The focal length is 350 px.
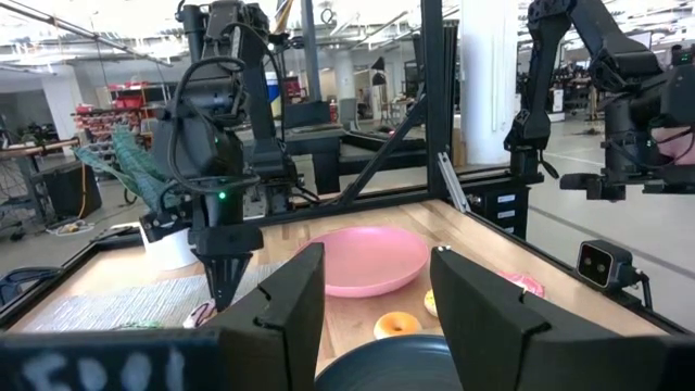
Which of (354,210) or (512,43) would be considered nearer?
(354,210)

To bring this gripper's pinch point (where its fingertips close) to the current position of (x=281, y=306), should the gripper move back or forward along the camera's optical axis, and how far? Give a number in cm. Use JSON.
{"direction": "back", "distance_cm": 4.3}

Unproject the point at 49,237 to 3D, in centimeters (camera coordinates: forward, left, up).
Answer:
(264.7, 229.4, -29.3)

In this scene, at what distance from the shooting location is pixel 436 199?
30.32 inches

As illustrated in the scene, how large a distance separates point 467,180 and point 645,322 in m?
0.47

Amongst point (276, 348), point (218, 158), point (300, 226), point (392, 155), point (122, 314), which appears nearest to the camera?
point (276, 348)

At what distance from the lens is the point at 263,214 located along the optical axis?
2.406 ft

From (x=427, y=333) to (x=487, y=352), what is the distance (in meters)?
0.29

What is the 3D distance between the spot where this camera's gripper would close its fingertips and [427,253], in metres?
0.41

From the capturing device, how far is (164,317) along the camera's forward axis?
43.1 centimetres

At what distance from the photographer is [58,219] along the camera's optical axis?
2861 millimetres

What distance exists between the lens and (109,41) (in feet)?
11.74

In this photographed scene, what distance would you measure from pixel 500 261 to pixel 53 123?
4.78 metres

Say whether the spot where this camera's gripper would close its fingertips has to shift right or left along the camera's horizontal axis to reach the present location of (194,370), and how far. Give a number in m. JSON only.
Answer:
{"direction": "left", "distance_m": 0.026}

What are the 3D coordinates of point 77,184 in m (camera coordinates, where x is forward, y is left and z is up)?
(2.986, 2.344, 0.127)

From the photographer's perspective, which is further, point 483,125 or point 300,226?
point 483,125

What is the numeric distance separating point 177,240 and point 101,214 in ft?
10.23

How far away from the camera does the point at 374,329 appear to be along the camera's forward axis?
38.5cm

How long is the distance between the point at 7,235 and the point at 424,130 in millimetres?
3479

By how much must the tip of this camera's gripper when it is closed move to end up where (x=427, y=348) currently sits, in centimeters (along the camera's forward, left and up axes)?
(20.2, -5.8, -11.4)

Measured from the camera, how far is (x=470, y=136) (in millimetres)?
3385

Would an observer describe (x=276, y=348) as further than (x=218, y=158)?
No

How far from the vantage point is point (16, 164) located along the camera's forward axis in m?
2.85

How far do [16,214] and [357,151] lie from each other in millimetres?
3475

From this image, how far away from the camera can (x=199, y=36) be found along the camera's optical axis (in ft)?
3.15

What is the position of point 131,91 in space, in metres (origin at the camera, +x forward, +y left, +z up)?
(3.679, 2.310, 1.131)

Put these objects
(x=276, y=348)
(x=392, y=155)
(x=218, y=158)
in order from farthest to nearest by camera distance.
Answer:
1. (x=392, y=155)
2. (x=218, y=158)
3. (x=276, y=348)
